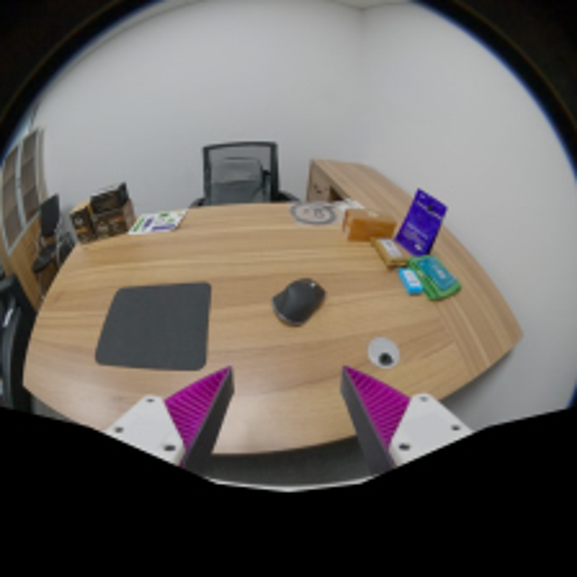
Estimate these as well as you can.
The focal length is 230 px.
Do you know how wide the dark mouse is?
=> Around 2.5 in.
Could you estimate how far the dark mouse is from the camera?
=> Around 16.2 in.
